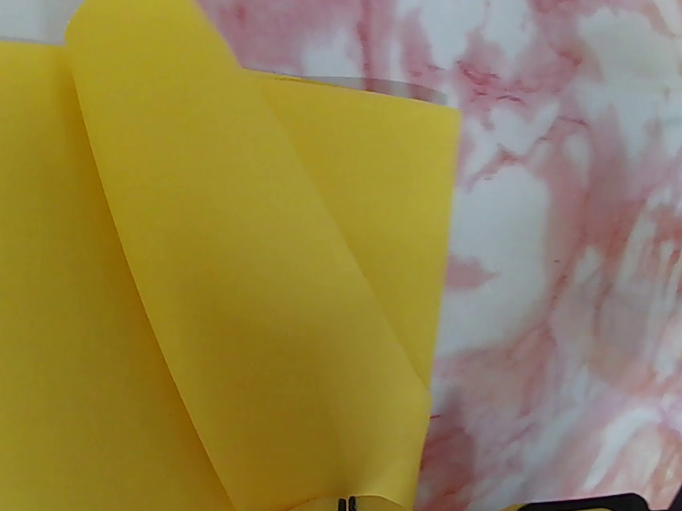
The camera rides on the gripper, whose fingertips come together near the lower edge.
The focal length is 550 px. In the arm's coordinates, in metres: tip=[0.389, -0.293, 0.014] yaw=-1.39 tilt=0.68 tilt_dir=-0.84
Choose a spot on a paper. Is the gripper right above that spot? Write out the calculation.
Paper: at (45, 316)
Going straight down, the gripper lands at: (305, 492)
Gap right in the image ≈ -0.041 m
Gap up in the image ≈ 0.039 m
Image right, in the arm's axes = (cos(yaw), sin(yaw)) = (cos(-1.39), sin(-1.39)) = (0.180, -0.984)
Image up, in the arm's axes = (-sin(yaw), cos(yaw)) = (0.984, 0.180)
Move = gap right × image right + gap up × image up = -0.041 × (0.180, -0.984) + 0.039 × (0.984, 0.180) = (0.031, 0.047) m
Target = tip + move = (0.389, -0.293) + (0.031, 0.047) = (0.420, -0.246) m
Distance to move = √(0.031² + 0.047²) = 0.056 m
Lined up (within 0.02 m)? 0.056 ≥ 0.02, so no
